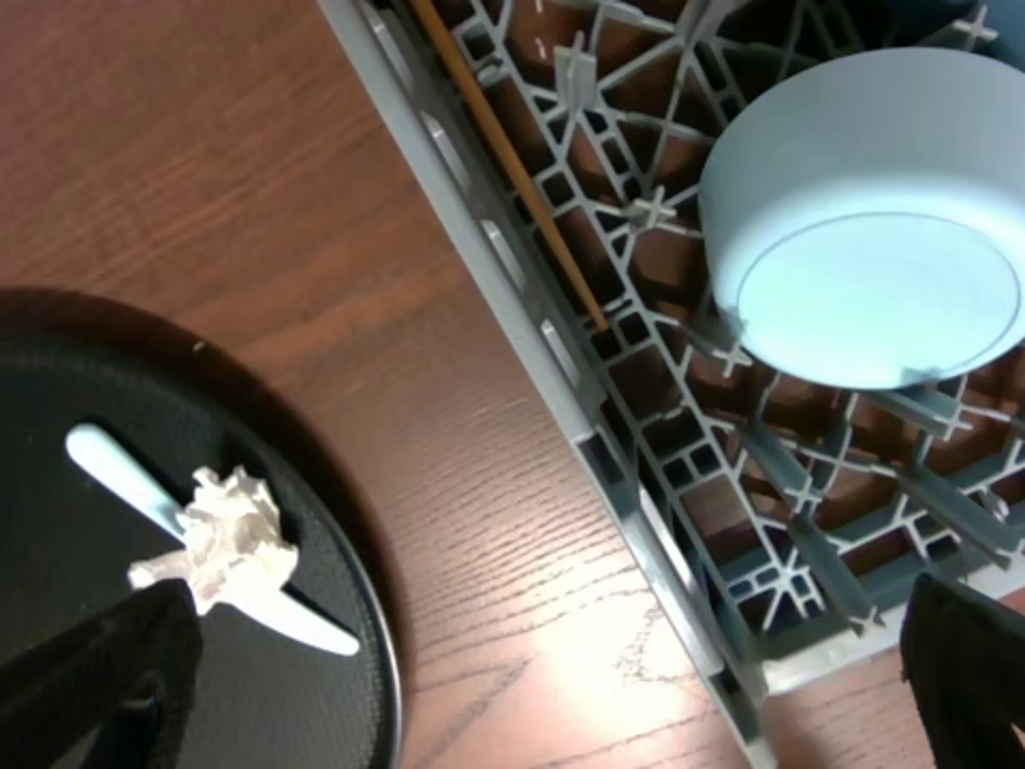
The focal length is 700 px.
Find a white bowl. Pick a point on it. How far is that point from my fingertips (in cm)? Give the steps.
Where the fingertips would meet: at (549, 635), depth ≈ 9.5 cm
White bowl: at (891, 178), depth ≈ 18.3 cm
Ahead = object depth - fingertip depth = 18.3 - 9.5 = 8.8 cm
Right of the fingertips ≈ 9.1 cm
Down from the fingertips ≈ -8.9 cm
Total distance = √(ahead² + right² + down²) = √(8.8² + 9.1² + (-8.9)²) = 15.5 cm
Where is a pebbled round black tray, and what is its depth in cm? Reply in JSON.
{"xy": [9, 543], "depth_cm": 35.2}
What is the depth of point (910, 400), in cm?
24.2
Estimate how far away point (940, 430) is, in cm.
22.9
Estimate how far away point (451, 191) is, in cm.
21.1
